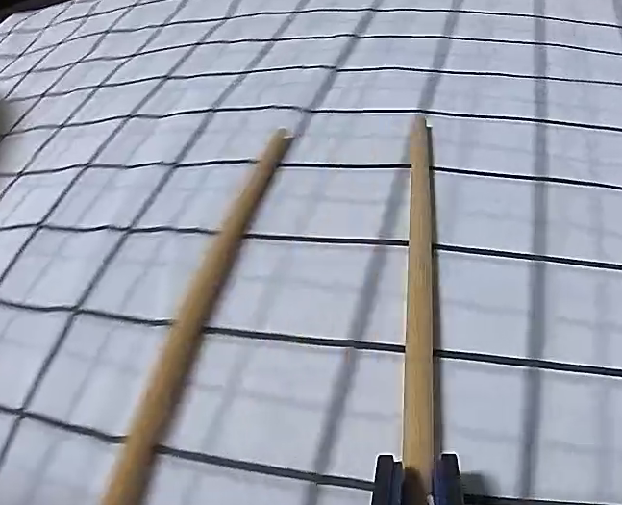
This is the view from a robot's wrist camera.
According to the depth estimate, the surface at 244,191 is 21 centimetres from the camera.
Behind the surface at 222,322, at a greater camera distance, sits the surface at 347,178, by 4 centimetres.
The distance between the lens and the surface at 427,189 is 19 centimetres.
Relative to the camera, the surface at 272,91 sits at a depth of 26 centimetres.
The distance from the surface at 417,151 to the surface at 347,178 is 3 centimetres.
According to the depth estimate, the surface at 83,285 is 19 centimetres from the camera.
